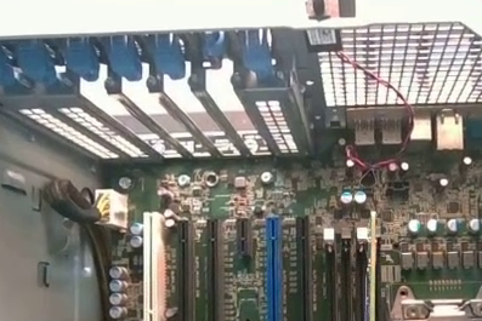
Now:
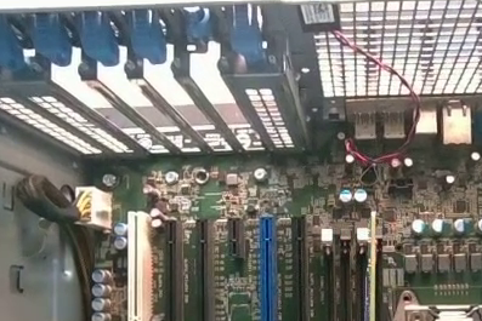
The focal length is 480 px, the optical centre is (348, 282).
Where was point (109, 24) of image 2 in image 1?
[134, 44]
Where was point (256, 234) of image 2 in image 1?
[263, 233]
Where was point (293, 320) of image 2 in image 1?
[297, 313]
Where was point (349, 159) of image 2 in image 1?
[349, 163]
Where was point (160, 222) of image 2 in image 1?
[173, 222]
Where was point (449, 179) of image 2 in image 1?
[443, 182]
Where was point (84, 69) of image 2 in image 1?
[110, 84]
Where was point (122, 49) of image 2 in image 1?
[144, 65]
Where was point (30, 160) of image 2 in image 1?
[55, 165]
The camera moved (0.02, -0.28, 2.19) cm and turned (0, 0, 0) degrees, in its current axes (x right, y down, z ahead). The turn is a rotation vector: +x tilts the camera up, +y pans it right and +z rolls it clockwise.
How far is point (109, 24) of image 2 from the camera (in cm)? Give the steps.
Same point in image 1: (134, 44)
Lens distortion: too large to triangulate
Depth by eye ≈ 19.1 cm
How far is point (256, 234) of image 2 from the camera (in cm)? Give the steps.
Same point in image 1: (263, 233)
Lens distortion: small
Corrected for the turn = (263, 233) rotated by (0, 0, 0) degrees = (263, 233)
Shift in x = 263 - 256 = 7 px, too small to triangulate
Depth by eye ≈ 30.9 cm
